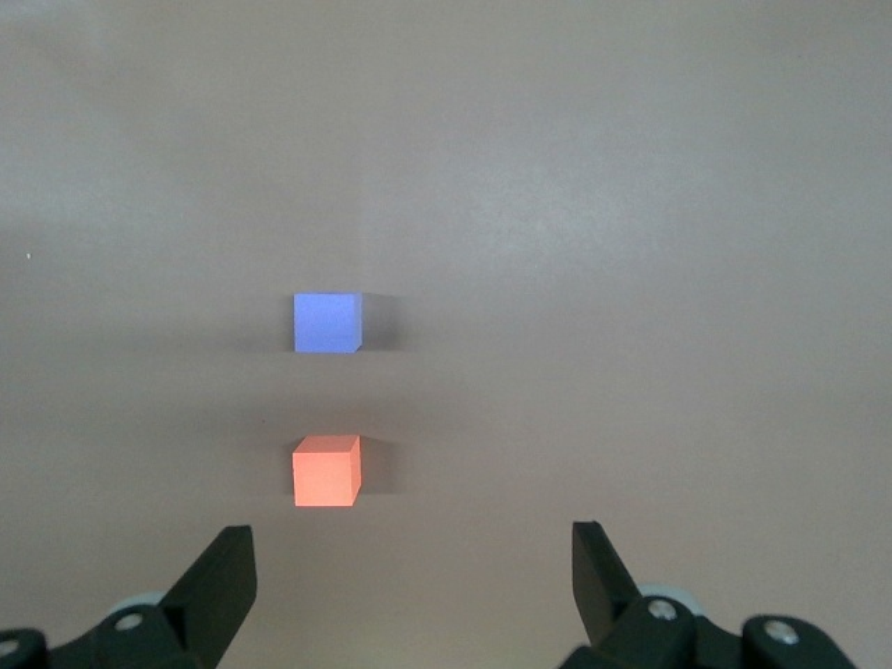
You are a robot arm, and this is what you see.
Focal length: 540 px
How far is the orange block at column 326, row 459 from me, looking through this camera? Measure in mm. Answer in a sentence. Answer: In camera coordinates, the orange block at column 326, row 459 has a depth of 572 mm.
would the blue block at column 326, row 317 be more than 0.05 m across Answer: Yes.
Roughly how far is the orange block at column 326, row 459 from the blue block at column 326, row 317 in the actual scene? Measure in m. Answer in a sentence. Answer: From the orange block at column 326, row 459 to the blue block at column 326, row 317 it is 0.152 m.
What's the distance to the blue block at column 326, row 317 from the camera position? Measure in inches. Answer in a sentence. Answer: Along the camera's viewing axis, the blue block at column 326, row 317 is 21.6 in out.
